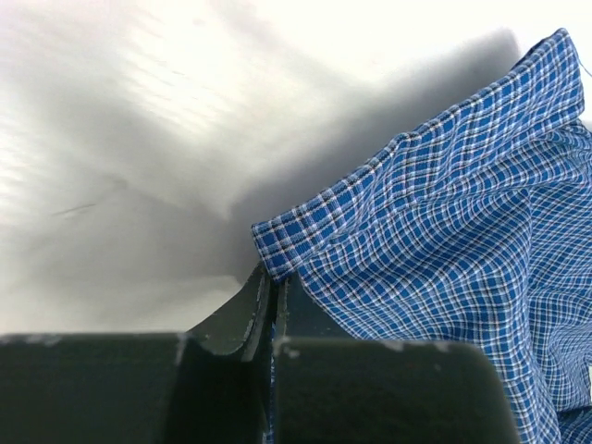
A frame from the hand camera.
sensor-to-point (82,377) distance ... 3.1cm.
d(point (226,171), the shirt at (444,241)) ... 10.8cm.
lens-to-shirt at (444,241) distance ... 17.4cm.
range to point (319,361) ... 3.2cm.
